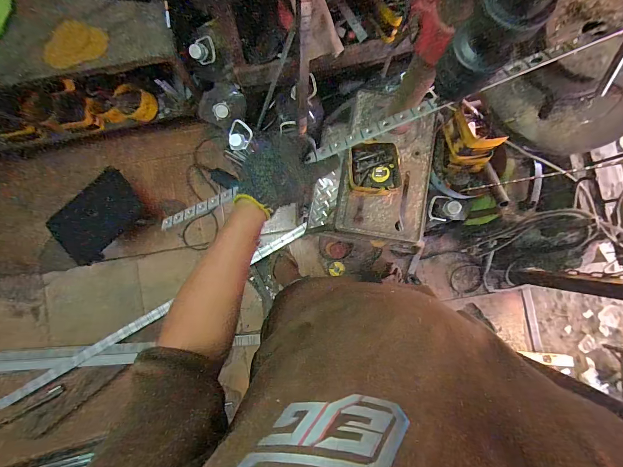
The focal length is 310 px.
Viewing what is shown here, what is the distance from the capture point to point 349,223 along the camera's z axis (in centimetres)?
81.8

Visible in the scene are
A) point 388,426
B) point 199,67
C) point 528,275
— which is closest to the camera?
point 388,426

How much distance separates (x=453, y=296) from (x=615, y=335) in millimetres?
792

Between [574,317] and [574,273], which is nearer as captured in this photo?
[574,273]

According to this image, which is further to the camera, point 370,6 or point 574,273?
point 574,273

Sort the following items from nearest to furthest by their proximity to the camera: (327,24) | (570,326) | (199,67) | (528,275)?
1. (327,24)
2. (199,67)
3. (528,275)
4. (570,326)

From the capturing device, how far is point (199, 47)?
2.964 feet

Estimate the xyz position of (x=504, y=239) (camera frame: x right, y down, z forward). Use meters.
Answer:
(0.622, 0.020, 1.004)

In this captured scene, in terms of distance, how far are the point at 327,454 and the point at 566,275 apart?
124.7cm

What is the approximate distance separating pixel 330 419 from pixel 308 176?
1047 millimetres

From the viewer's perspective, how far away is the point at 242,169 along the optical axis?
1136mm

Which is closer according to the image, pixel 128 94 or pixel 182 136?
pixel 128 94

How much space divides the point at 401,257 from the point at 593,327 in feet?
3.138

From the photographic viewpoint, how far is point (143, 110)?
1.075 meters

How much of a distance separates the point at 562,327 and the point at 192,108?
5.812 ft

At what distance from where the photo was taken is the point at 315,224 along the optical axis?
108.8 centimetres

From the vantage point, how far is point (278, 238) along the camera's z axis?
4.152 ft

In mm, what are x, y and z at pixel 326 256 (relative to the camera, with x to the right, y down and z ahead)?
(62, 96, 1299)

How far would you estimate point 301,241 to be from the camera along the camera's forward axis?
1.286 meters

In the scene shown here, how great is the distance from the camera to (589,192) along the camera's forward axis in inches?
34.42

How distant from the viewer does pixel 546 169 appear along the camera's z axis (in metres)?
0.912

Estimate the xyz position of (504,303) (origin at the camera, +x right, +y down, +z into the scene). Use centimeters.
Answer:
(79.3, 28.8, 127.5)

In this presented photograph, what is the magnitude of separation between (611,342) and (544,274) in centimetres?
67.0
